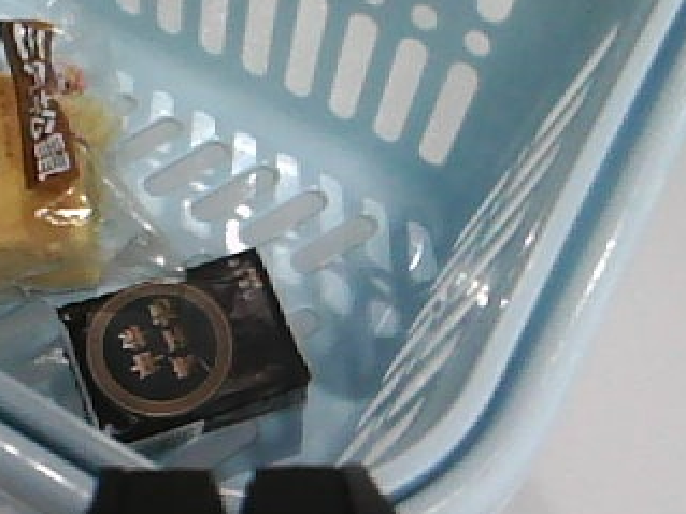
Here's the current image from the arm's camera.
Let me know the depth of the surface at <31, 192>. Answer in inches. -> 13.6
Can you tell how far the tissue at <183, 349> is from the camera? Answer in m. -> 0.348
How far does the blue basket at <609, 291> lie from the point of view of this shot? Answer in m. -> 0.207
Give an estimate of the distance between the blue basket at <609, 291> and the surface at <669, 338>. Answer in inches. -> 8.7
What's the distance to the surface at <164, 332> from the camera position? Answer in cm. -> 34.9
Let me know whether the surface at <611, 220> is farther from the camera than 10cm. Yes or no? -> Yes
